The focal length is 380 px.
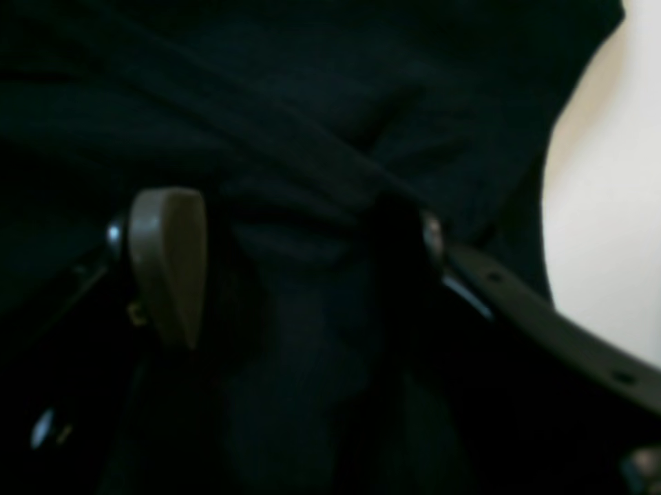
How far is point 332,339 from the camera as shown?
0.111m

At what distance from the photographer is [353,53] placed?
4.99 inches

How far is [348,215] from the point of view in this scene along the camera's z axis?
11.4 cm

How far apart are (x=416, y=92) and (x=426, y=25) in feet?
0.078

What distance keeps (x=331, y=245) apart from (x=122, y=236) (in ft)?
0.191

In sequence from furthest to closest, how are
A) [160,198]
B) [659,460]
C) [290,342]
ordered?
[290,342]
[160,198]
[659,460]

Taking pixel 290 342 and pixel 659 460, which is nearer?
pixel 659 460

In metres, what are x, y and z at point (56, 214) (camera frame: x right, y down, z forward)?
(-0.084, -0.010, 0.106)

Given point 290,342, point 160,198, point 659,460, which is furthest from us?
point 290,342

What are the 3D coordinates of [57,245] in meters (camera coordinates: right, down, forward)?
(-0.082, -0.001, 0.105)

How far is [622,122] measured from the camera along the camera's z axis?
0.455 ft

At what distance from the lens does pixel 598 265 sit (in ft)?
0.437

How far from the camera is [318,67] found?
12.4 centimetres

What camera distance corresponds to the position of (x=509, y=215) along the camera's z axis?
12.4cm

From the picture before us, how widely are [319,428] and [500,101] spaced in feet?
0.390

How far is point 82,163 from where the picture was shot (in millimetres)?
104

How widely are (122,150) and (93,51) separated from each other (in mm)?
34

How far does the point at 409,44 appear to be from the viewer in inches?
5.12

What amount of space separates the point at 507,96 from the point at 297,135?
7.3 centimetres

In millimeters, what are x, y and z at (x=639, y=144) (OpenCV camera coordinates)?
(104, -35, 139)

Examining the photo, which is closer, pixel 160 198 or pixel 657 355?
pixel 160 198

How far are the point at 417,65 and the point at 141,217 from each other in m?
0.103
